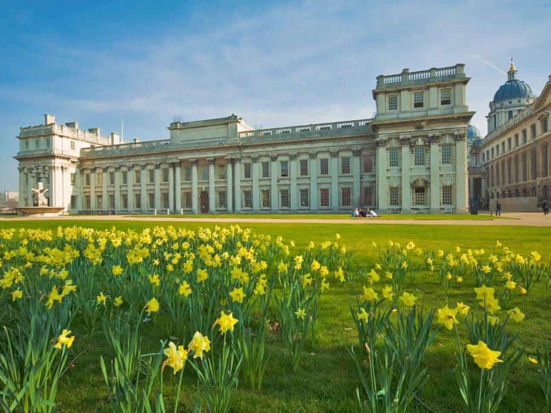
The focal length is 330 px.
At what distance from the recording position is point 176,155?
52.2 m

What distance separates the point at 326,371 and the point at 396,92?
4139 cm

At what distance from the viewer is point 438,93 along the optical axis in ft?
122

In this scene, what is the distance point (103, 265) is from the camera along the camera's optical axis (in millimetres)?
6672

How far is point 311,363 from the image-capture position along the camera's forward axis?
9.96ft

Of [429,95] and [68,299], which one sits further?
[429,95]

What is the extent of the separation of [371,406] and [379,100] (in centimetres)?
4175

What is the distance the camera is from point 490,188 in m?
74.7

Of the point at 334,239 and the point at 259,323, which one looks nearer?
the point at 259,323

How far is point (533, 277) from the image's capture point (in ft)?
19.8

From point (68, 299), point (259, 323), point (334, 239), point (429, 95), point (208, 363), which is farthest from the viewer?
point (429, 95)

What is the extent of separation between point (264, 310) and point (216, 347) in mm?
637

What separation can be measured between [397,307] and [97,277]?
15.3 ft

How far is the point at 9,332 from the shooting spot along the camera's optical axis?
3507mm

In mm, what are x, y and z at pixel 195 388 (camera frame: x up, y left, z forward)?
(-1481, 651, 2639)

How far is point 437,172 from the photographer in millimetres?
37773

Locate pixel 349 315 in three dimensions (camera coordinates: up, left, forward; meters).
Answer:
(-1.43, -0.97, 4.26)

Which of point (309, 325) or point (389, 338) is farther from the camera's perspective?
point (309, 325)

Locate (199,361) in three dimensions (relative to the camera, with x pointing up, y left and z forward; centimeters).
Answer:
(-145, 71, 302)

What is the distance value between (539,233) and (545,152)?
4979cm

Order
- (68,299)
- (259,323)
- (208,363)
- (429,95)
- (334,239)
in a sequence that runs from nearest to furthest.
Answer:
(208,363)
(68,299)
(259,323)
(334,239)
(429,95)

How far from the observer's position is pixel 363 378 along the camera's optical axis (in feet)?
6.61

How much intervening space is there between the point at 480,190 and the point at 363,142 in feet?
162
